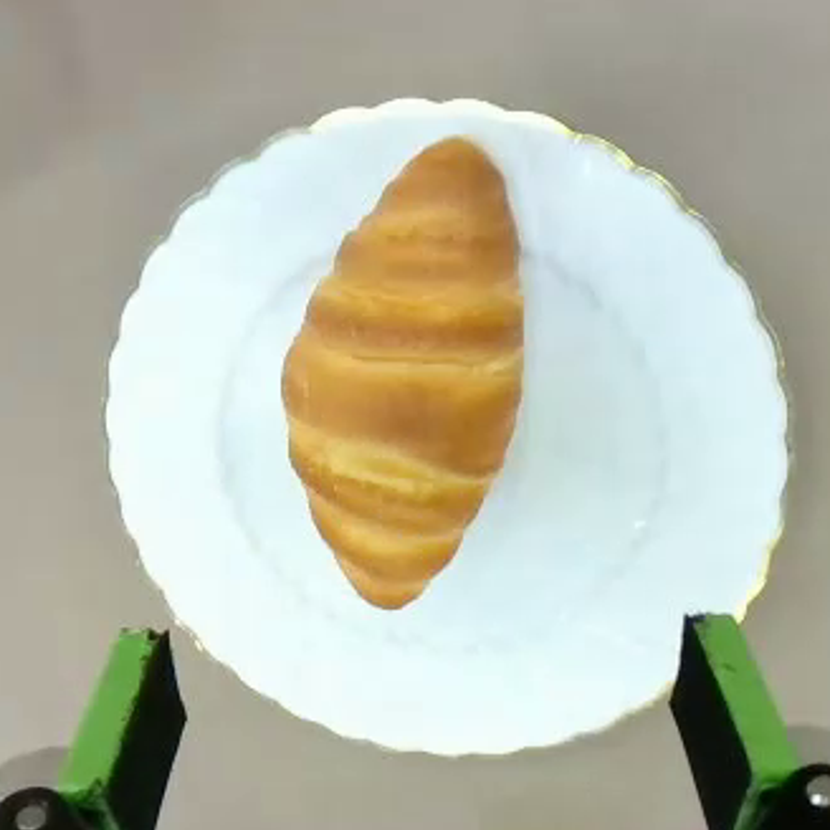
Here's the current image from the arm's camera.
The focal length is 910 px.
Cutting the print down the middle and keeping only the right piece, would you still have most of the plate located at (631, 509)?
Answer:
yes
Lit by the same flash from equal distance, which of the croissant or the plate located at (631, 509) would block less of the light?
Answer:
the croissant
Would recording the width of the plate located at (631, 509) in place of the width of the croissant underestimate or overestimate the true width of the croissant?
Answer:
overestimate
